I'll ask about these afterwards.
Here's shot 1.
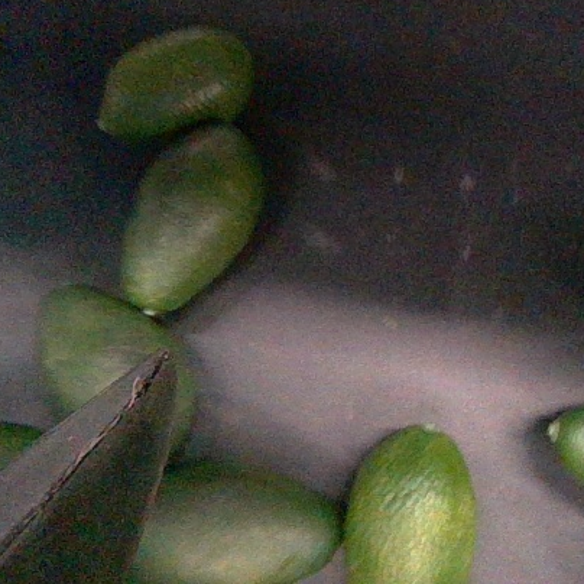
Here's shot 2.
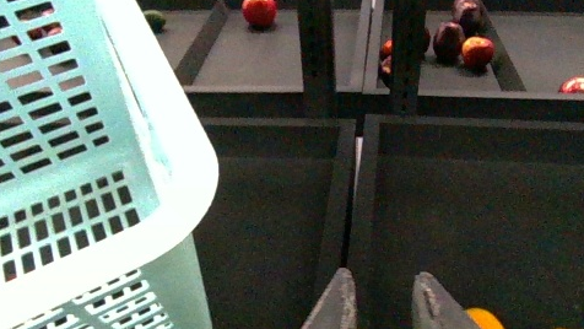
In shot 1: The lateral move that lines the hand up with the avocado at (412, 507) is 1.1 cm to the right.
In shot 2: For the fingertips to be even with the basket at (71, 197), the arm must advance 28.6 cm.
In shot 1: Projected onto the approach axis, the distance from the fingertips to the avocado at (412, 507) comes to 7.1 cm.
